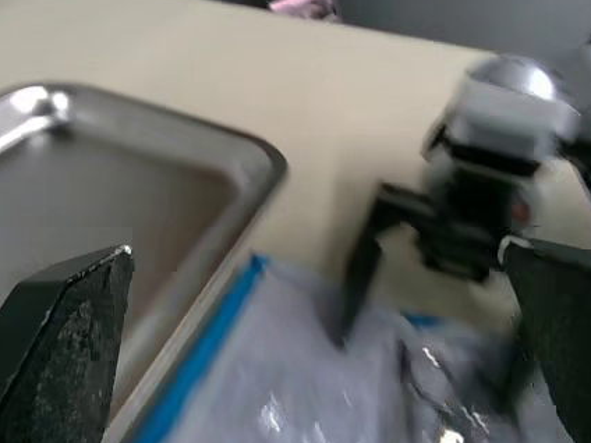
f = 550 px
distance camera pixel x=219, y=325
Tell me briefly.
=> Roughly 25.6 cm.
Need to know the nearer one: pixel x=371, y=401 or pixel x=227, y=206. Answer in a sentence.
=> Pixel x=371, y=401 is the nearer one.
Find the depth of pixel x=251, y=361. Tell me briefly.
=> 24.3 cm, roughly.
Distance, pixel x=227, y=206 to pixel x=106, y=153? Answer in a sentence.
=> I get 10.7 cm.
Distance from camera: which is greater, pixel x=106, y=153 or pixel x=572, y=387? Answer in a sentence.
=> Pixel x=106, y=153 is deeper.
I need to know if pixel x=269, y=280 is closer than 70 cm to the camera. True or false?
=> true
